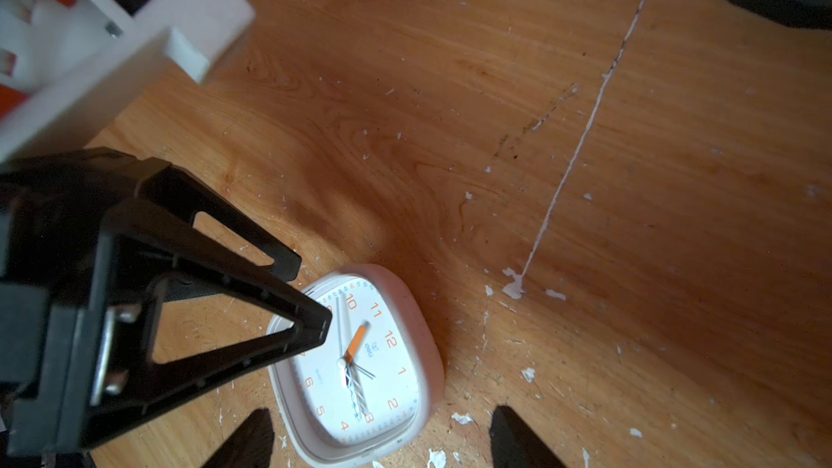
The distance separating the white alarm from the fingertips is 4in.
